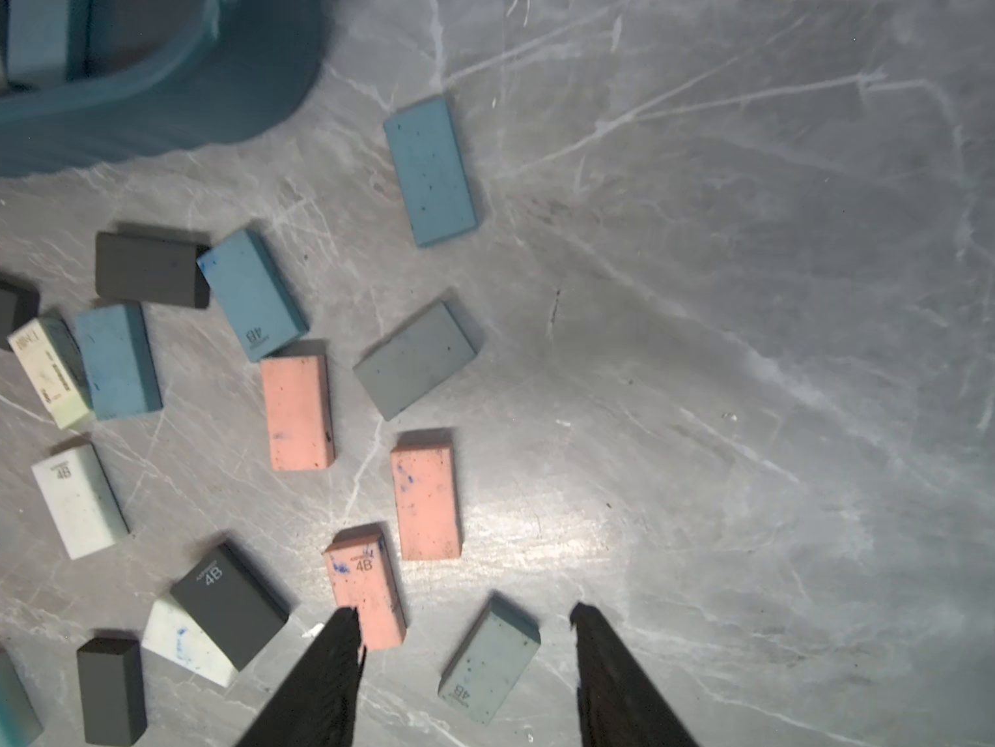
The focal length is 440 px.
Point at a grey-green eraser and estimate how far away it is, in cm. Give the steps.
Location: (490, 667)
Edge pixels: (461, 640), (520, 677)
Span in pixels = √((520 - 461)² + (677 - 640)²) = 70 px
Physical span ≈ 2.9 cm
Depth = focal length · physical span / span in pixels = 440 · 2.9 / 70 = 18.2 cm
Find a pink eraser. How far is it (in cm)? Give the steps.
Location: (366, 585)
Edge pixels: (334, 597), (396, 582)
Span in pixels = √((396 - 334)² + (597 - 582)²) = 64 px
Physical span ≈ 2.7 cm
Depth = focal length · physical span / span in pixels = 440 · 2.7 / 64 = 18.6 cm
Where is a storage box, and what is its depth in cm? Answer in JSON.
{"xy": [93, 130], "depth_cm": 13.8}
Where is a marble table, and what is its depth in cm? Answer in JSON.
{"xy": [803, 339], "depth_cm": 16.7}
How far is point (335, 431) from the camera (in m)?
0.19
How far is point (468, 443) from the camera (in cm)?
18.5
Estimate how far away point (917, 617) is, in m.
0.17
